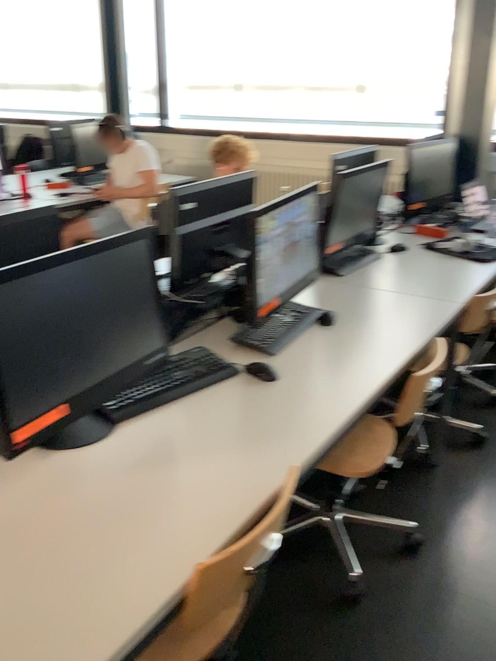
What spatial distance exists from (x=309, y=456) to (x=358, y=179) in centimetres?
164

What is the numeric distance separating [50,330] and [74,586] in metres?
0.53

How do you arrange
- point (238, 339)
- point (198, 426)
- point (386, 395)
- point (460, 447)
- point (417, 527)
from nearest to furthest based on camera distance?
point (198, 426)
point (386, 395)
point (238, 339)
point (417, 527)
point (460, 447)

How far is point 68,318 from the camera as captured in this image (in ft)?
4.76

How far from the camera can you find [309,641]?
1919 mm

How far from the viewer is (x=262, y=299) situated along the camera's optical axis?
2.13 metres

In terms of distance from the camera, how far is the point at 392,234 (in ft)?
11.6

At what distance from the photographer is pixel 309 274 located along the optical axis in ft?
7.96

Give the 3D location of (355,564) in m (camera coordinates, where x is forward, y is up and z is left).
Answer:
(2.15, -0.77, -0.35)

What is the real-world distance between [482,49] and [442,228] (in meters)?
1.51

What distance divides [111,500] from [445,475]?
1785mm

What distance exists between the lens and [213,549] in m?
1.22

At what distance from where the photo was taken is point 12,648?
3.33 ft

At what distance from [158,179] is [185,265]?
8.52 ft

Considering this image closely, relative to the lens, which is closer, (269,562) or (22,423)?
(22,423)

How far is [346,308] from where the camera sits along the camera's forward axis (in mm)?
2502

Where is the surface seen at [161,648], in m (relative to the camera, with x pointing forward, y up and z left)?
(1.36, -0.66, 0.18)

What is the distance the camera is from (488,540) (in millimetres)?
2374

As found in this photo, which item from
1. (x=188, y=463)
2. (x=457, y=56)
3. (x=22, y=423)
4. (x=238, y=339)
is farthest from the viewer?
(x=457, y=56)

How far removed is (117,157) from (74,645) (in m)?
4.25

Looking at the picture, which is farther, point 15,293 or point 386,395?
point 386,395

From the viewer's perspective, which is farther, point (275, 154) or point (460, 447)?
point (275, 154)

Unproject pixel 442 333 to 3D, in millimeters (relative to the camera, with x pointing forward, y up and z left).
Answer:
(2285, -11, -672)
